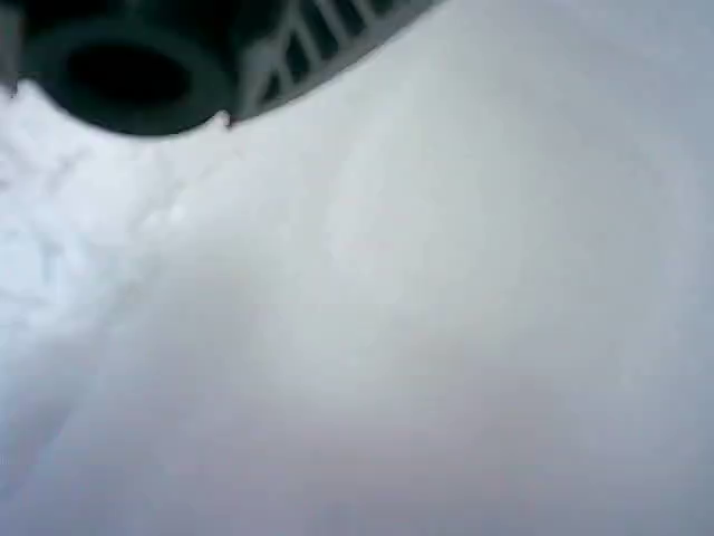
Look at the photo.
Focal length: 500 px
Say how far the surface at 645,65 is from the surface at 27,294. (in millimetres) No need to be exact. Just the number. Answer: 223
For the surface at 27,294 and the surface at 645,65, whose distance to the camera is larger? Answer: surface at 27,294
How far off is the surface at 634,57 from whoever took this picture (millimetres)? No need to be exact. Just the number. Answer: 155
